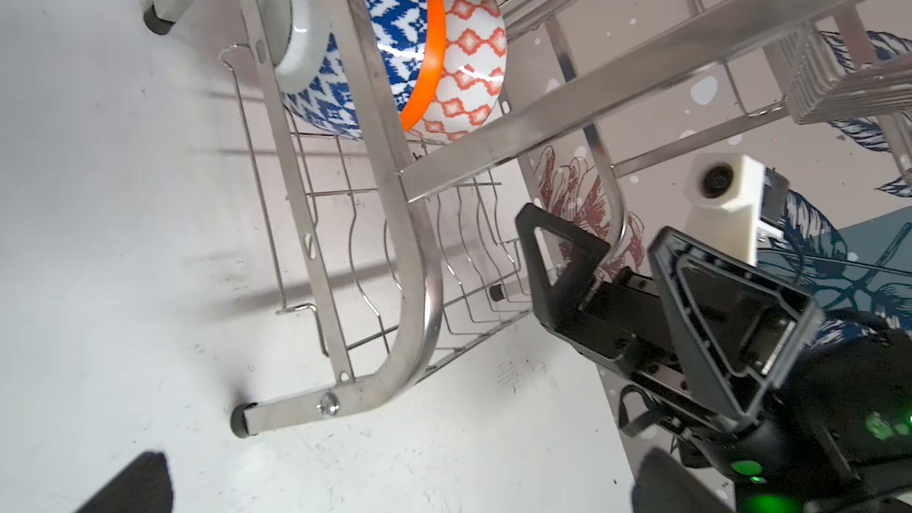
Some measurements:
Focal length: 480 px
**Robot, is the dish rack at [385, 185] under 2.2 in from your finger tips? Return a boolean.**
False

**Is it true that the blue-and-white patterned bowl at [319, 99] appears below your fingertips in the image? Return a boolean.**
False.

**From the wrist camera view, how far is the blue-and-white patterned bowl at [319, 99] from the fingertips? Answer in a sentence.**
The gap from the gripper tips to the blue-and-white patterned bowl at [319, 99] is around 7.3 in.

